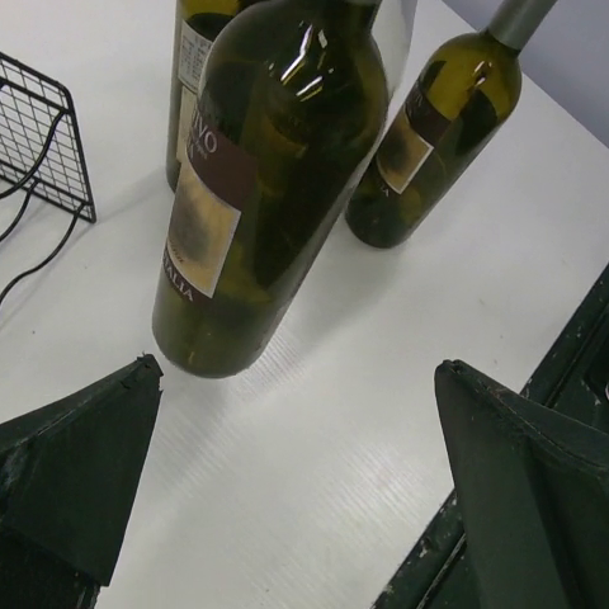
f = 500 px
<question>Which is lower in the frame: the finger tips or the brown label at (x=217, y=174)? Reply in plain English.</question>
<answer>In the frame, the finger tips appear lower than the brown label at (x=217, y=174).</answer>
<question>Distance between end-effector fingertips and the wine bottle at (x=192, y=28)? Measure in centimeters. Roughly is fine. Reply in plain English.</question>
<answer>Right now, the wine bottle at (x=192, y=28) is 26 centimeters from the gripper tips.</answer>
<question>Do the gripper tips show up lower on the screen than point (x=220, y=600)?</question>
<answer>No.</answer>
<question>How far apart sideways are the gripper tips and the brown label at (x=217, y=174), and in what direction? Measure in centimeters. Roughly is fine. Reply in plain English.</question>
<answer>The side-to-side move that centers the gripper on the brown label at (x=217, y=174) is 3 centimeters left.</answer>
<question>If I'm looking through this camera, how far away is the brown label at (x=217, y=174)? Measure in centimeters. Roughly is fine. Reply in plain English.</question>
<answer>The estimated depth of the brown label at (x=217, y=174) from the camera is 20 centimeters.</answer>
